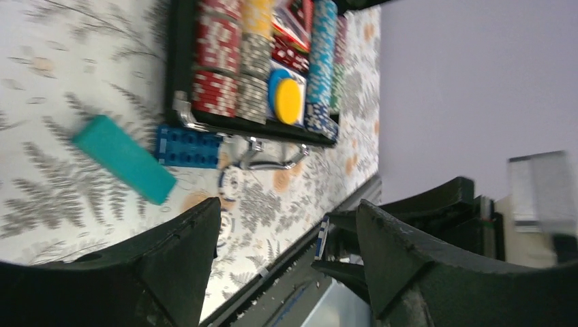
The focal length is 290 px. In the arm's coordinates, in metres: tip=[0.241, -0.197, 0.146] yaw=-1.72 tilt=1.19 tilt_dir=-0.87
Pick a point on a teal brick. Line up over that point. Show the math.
Teal brick: pixel (122, 158)
Spot straight below the gripper: (141, 183)
Offset right in the picture ≈ -0.013 m
Offset up in the picture ≈ 0.019 m
Picture right, in the arm's axes = (cos(yaw), sin(yaw)) = (cos(-1.72), sin(-1.72)) = (-0.149, -0.989)
Picture up, in the arm's axes = (-sin(yaw), cos(yaw)) = (0.989, -0.149)
Move = offset right × picture right + offset up × picture up = -0.013 × (-0.149, -0.989) + 0.019 × (0.989, -0.149) = (0.021, 0.010) m
Goal = tip + move = (0.241, -0.197) + (0.021, 0.010) = (0.262, -0.187) m
Distance to move = √(0.021² + 0.010²) = 0.023 m
Lined up to begin with (within 0.02 m)? 0.023 ≥ 0.02, so no
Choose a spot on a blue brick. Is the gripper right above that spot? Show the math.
Blue brick: pixel (187, 146)
Spot straight below the gripper: (141, 183)
Offset right in the picture ≈ 0.044 m
Offset up in the picture ≈ 0.026 m
Picture right, in the arm's axes = (cos(yaw), sin(yaw)) = (cos(-1.72), sin(-1.72)) = (-0.149, -0.989)
Picture up, in the arm's axes = (-sin(yaw), cos(yaw)) = (0.989, -0.149)
Move = offset right × picture right + offset up × picture up = 0.044 × (-0.149, -0.989) + 0.026 × (0.989, -0.149) = (0.019, -0.047) m
Goal = tip + move = (0.241, -0.197) + (0.019, -0.047) = (0.260, -0.244) m
Distance to move = √(0.019² + (-0.047)²) = 0.051 m
Lined up (within 0.02 m)? 0.051 ≥ 0.02, so no
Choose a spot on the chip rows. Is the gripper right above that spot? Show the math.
Chip rows: pixel (221, 58)
Spot straight below the gripper: (141, 183)
Offset right in the picture ≈ 0.047 m
Offset up in the picture ≈ 0.094 m
Picture right, in the arm's axes = (cos(yaw), sin(yaw)) = (cos(-1.72), sin(-1.72)) = (-0.149, -0.989)
Picture up, in the arm's axes = (-sin(yaw), cos(yaw)) = (0.989, -0.149)
Move = offset right × picture right + offset up × picture up = 0.047 × (-0.149, -0.989) + 0.094 × (0.989, -0.149) = (0.086, -0.060) m
Goal = tip + move = (0.241, -0.197) + (0.086, -0.060) = (0.327, -0.257) m
Distance to move = √(0.086² + (-0.060)²) = 0.105 m
Lined up (within 0.02 m)? 0.105 ≥ 0.02, so no
